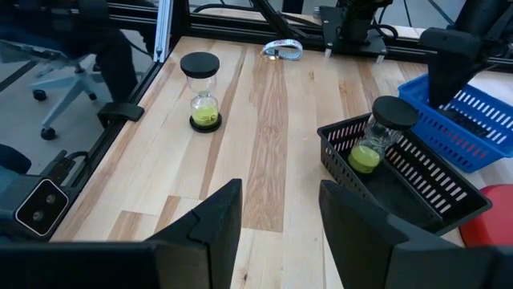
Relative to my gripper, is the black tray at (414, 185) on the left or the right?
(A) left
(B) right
B

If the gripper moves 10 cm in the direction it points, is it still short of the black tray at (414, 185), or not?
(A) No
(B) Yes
B

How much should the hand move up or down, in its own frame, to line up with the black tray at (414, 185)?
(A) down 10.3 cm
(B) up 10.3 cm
A

